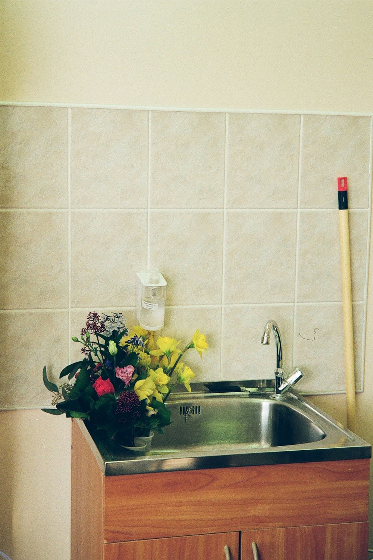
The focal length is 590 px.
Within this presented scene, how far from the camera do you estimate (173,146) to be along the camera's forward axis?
1.63 meters

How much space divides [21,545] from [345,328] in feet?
3.65

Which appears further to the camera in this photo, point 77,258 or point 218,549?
point 77,258

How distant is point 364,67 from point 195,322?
0.89 metres

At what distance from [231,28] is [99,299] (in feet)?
2.72

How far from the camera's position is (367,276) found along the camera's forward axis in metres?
1.78

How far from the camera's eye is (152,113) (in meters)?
1.61

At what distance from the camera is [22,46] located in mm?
1525

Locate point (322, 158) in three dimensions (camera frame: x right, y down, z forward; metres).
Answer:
(0.40, -0.35, 1.72)

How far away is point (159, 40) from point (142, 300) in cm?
70

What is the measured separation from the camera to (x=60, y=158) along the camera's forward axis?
5.16 feet

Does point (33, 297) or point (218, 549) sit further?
point (33, 297)

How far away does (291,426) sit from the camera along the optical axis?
1627mm

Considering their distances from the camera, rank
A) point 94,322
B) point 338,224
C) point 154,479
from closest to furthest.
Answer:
point 154,479 → point 94,322 → point 338,224

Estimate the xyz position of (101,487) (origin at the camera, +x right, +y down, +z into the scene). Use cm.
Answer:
(-18, 44, 125)

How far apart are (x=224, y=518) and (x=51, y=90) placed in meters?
1.14

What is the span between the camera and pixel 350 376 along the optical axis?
5.72ft

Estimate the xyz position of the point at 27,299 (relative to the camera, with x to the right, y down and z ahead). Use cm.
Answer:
(-43, 5, 159)

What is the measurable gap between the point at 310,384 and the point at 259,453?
1.76 ft

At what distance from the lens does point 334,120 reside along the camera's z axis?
67.3 inches

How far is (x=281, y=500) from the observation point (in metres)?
1.32

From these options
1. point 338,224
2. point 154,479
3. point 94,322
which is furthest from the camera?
point 338,224
